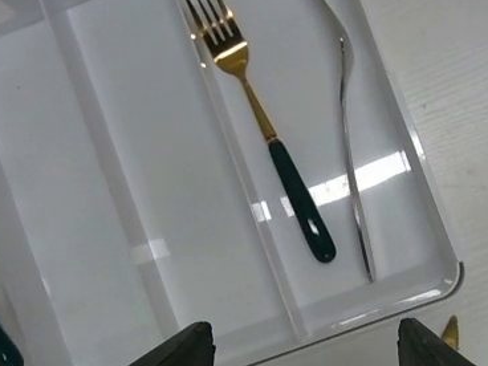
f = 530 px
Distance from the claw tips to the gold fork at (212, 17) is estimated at two hundred sixty-four millimetres.
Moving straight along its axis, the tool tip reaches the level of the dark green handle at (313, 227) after one hundred forty-seven millimetres.
